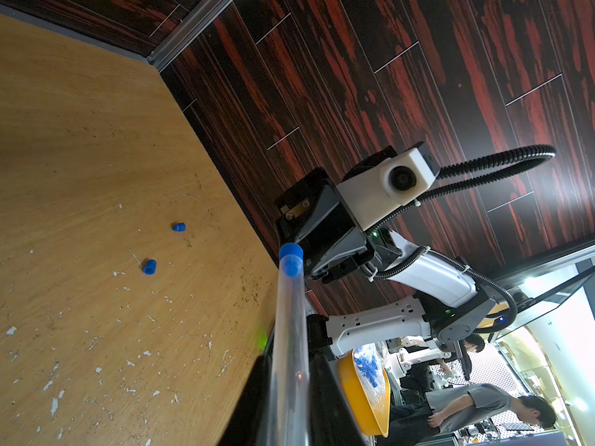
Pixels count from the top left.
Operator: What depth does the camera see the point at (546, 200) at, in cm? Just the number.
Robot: 67.8
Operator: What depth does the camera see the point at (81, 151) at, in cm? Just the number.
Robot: 37.6
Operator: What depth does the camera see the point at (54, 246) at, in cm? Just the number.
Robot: 29.2
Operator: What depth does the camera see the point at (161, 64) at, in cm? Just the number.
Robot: 67.5
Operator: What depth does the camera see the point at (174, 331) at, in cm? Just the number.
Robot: 38.9
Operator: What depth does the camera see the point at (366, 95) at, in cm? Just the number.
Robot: 65.7
